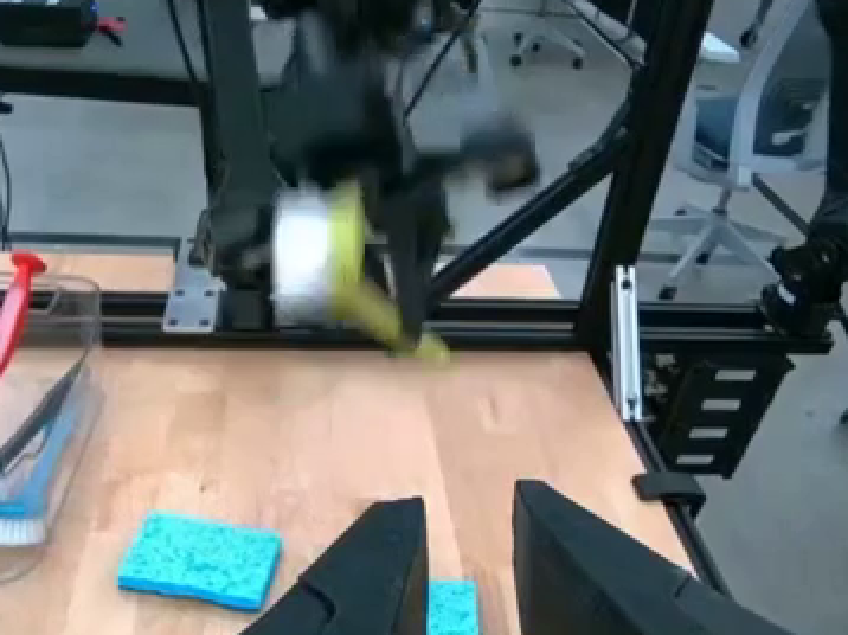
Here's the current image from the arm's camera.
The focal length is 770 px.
From which side of the photo should a sideways-moving cover start so that the blue sponge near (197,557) stays visible longer than the red handle, left or right?
a. left
b. right
a
When shrinking the frame from the left edge only, which survives the crop longest, the red handle or the blue sponge?
a. the blue sponge
b. the red handle
a
